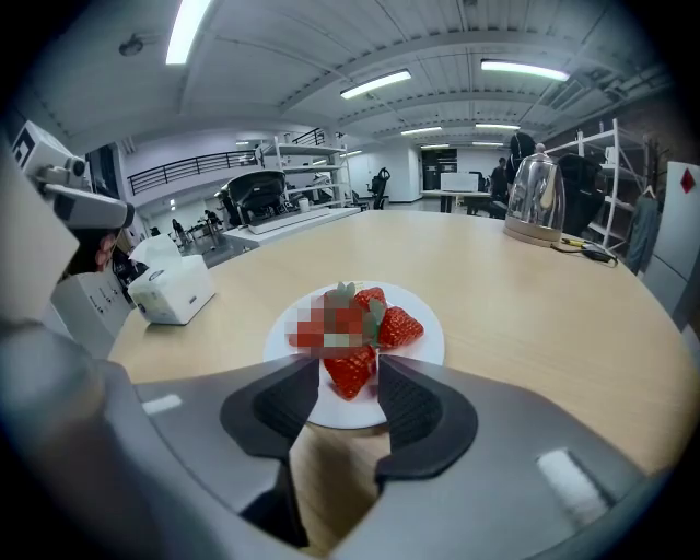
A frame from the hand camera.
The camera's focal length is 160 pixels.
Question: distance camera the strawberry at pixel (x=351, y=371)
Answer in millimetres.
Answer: 107

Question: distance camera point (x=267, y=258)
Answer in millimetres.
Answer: 369

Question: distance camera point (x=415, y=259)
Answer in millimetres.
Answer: 263

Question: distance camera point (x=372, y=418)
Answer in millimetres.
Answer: 76

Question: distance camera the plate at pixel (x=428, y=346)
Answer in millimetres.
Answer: 114

